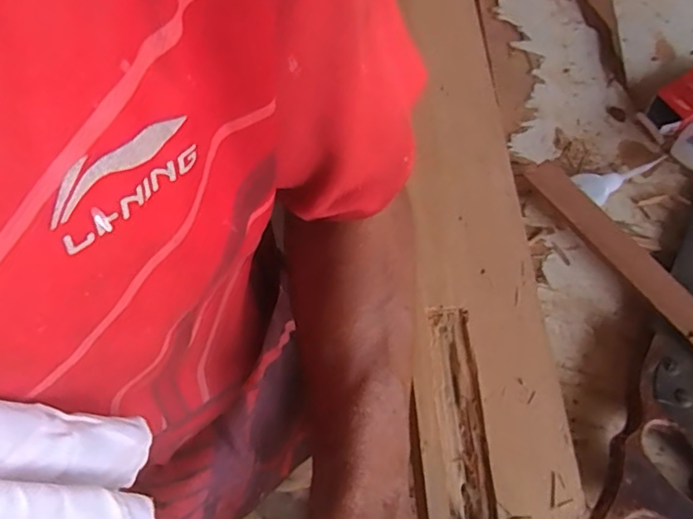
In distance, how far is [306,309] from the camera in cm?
31.7

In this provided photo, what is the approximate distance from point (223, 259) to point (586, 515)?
0.915 ft

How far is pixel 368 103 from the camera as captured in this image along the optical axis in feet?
0.86

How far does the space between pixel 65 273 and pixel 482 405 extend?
281 mm

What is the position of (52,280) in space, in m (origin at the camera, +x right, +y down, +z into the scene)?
(-0.087, 0.006, 0.168)

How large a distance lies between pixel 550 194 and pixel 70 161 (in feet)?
1.29

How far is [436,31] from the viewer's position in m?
0.49

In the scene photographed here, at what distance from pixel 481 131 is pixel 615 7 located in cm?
26.3

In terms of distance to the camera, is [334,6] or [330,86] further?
[330,86]

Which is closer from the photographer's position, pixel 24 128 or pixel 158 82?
pixel 24 128

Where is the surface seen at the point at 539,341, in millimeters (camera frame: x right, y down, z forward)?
(138, 59, 386)

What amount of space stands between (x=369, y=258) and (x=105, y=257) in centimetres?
15.7

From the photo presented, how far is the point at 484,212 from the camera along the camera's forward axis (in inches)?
16.84

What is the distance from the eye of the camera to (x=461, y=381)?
0.38 meters

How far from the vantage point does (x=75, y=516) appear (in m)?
0.19

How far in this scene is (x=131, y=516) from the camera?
8.23 inches

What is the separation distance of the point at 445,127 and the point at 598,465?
29.5cm

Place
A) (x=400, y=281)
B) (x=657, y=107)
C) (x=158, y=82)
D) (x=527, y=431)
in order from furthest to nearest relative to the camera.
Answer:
(x=657, y=107) → (x=527, y=431) → (x=400, y=281) → (x=158, y=82)

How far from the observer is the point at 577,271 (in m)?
0.45

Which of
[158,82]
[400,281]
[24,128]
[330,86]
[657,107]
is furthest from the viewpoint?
[657,107]

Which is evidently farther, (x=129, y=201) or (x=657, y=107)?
(x=657, y=107)

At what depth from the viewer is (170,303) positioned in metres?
0.23

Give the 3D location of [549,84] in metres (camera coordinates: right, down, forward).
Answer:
(0.203, -0.175, 0.537)
